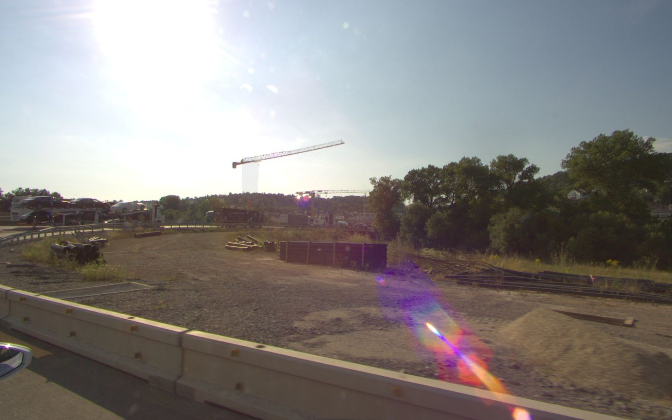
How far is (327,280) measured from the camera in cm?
1163

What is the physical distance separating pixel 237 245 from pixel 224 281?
2099 centimetres

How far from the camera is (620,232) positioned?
7965cm

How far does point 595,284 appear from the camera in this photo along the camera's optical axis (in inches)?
428

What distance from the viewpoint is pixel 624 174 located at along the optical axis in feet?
258

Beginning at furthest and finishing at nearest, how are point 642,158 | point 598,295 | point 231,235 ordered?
point 642,158, point 231,235, point 598,295

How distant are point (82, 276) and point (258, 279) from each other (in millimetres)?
5051

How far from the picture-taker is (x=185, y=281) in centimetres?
1037

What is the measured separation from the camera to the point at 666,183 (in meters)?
78.2

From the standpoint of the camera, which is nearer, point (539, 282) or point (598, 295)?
point (598, 295)

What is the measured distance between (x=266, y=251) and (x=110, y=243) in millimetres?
19287

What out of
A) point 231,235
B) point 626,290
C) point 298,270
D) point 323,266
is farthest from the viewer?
point 231,235

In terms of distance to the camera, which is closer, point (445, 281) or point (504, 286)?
point (504, 286)

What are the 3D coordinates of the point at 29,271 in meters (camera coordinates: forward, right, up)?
(10.95, -9.77, -1.70)

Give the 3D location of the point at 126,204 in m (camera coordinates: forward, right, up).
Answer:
(53.82, -32.94, 1.82)

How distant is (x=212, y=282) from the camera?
1025 centimetres

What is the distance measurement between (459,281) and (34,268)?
14.4 meters

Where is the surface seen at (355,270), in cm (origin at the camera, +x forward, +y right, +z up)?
(1418, 79, -216)

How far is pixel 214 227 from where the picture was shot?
2418 inches

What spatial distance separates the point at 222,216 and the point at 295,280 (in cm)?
6789

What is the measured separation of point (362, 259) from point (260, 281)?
5100mm

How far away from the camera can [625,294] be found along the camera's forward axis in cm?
935

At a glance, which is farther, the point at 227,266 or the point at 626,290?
the point at 227,266
